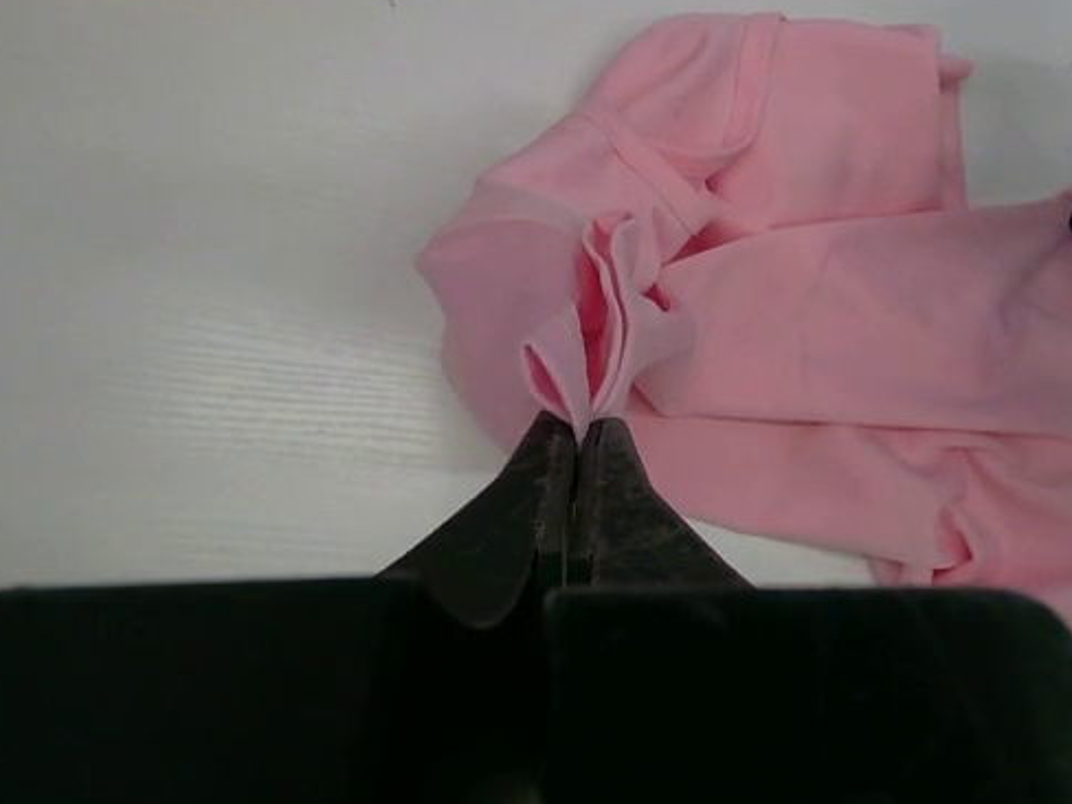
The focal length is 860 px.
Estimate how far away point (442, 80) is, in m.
0.396
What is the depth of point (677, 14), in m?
0.408
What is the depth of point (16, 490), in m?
0.332
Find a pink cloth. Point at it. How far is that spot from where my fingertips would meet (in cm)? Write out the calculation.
Where the fingertips would meet: at (589, 429), depth ≈ 14.9 cm
Pink cloth: at (737, 258), depth ≈ 38.0 cm
Ahead = object depth − fingertip depth = 38.0 − 14.9 = 23.1 cm
Right of the fingertips ≈ 5.6 cm
Down from the fingertips ≈ -5.0 cm
Distance = √(ahead² + right² + down²) = √(23.1² + 5.6² + (-5.0)²) = 24.3 cm
